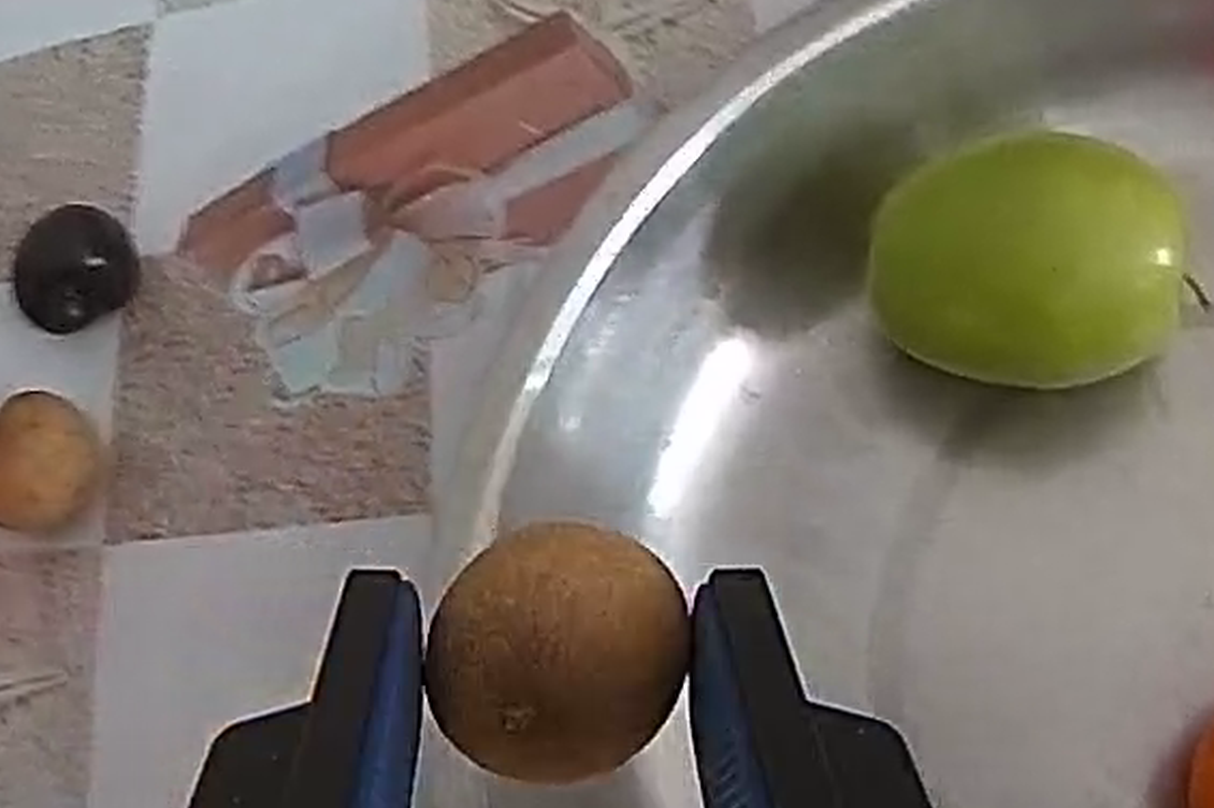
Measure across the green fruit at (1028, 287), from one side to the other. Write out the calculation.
Actual size ≈ 3.7 cm
Opposite edges: (1028, 134), (1028, 385)
Size in pixels = 385 - 134 = 251 px
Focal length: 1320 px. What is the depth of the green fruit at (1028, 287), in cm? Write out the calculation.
Distance = focal length · actual size / size in pixels = 1320 · 3.7 / 251 = 19.5 cm
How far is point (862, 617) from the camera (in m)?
0.20
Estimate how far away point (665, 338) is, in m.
0.21
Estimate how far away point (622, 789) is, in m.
0.18
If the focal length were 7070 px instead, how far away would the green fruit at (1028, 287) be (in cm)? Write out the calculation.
Distance = focal length · actual size / size in pixels = 7070 · 3.7 / 251 = 104.2 cm
